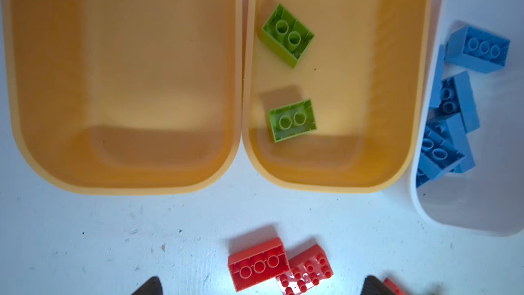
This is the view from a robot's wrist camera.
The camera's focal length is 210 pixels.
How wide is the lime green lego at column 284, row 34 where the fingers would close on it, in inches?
My estimate is 1.9 inches.
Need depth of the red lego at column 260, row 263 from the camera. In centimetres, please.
23.1 centimetres, roughly.
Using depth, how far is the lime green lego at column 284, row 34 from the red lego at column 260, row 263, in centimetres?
My estimate is 22.9 centimetres.
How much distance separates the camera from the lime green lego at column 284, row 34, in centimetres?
I'd estimate 21.0 centimetres.
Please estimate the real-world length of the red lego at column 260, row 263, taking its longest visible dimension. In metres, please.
Probably 0.064 metres.
